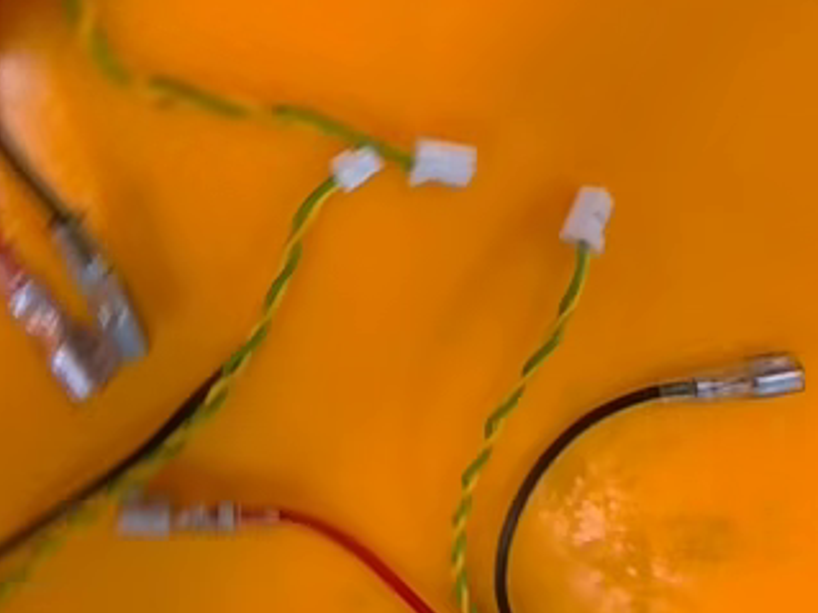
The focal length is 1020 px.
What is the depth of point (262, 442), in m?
0.148
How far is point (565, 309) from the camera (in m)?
0.148
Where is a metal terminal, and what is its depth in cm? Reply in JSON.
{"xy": [98, 283], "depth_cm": 12.8}
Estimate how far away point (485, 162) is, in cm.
13.9
